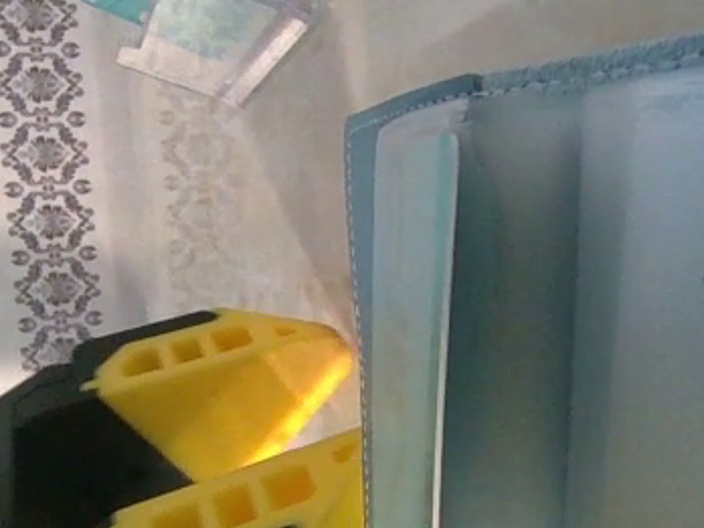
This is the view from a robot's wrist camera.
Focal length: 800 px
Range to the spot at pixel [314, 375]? 21.4 cm.
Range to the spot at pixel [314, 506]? 16.0 cm.
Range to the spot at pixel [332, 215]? 22.9 cm.
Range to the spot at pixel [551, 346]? 12.2 cm.
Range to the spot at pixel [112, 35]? 72.7 cm.
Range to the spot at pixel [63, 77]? 71.7 cm.
